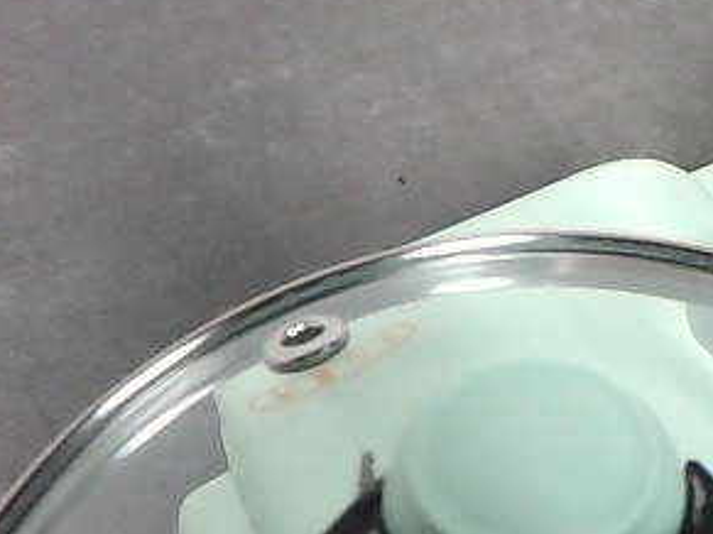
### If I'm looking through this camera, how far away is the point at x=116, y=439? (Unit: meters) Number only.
0.17

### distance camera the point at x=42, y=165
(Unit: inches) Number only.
19

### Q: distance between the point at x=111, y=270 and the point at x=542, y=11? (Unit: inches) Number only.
9

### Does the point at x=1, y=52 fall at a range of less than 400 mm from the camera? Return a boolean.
False

